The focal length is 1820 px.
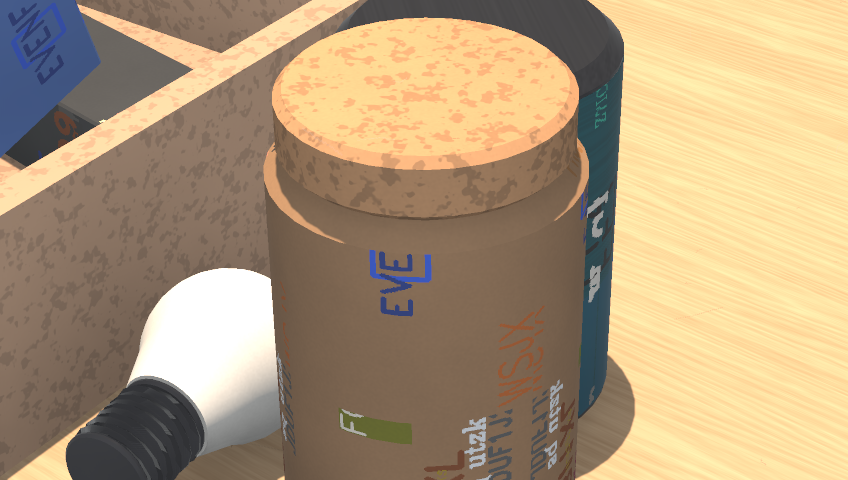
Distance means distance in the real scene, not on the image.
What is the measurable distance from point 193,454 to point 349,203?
0.407 ft

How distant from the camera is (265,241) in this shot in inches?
21.77

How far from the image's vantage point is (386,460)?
0.395m

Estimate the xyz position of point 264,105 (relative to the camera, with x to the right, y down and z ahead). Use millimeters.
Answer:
(-47, -39, 531)

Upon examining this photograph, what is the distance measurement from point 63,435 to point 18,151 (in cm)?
14.5

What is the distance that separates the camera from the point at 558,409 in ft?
1.329

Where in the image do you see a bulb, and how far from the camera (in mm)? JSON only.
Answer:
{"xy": [189, 382], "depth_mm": 460}

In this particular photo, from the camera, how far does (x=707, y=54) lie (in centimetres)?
68.2

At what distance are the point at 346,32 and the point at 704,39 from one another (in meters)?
0.317

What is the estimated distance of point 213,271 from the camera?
48.4 cm

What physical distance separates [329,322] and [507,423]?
4.6cm

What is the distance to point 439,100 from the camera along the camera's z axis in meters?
0.376

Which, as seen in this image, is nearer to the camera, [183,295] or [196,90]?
[183,295]

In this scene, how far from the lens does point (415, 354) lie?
0.378 m

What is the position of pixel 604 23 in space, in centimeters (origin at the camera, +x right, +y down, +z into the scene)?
(4.6, -5.5, 46.1)

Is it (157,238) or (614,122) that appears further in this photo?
(157,238)

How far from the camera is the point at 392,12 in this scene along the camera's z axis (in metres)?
0.467
